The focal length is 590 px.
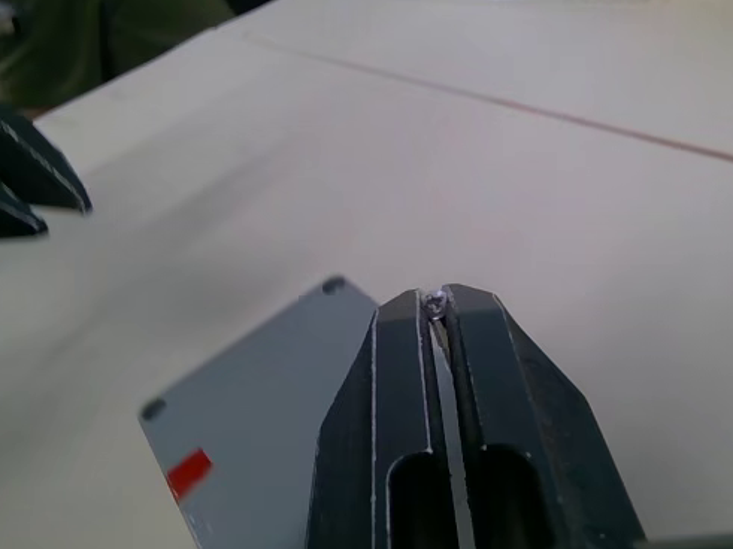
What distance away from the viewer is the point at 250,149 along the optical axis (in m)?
0.36

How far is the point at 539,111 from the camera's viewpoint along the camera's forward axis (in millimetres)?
311

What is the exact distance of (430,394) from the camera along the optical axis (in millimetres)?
70

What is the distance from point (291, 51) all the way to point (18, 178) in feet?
1.13

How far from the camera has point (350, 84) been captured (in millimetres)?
403

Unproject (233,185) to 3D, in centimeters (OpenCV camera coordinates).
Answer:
(-7.5, -5.0, 33.4)

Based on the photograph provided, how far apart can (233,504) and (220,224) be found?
202mm

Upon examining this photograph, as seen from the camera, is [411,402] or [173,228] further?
[173,228]

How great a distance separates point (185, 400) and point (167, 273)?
14.4cm

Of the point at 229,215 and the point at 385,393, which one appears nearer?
the point at 385,393

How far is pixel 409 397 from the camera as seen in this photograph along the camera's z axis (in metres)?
0.07

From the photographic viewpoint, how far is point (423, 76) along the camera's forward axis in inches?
15.03

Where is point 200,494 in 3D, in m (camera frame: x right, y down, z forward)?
(-0.036, 0.047, 0.127)

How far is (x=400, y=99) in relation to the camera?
1.195ft

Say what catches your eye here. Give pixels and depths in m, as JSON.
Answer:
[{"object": "small screw", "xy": [433, 305], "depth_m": 0.088}]

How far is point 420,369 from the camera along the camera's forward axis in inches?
2.88

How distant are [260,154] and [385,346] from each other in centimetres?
29.7

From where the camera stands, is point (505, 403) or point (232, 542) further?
point (232, 542)
